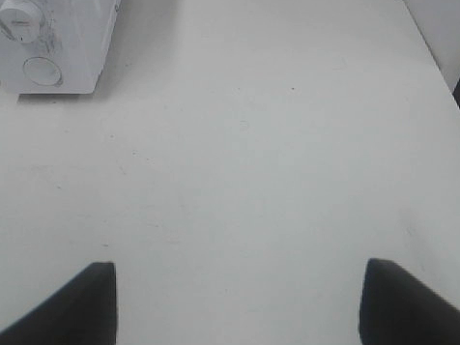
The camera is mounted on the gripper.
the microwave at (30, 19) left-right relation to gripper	left
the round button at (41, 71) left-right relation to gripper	left
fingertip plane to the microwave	349 mm
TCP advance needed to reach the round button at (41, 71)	395 mm
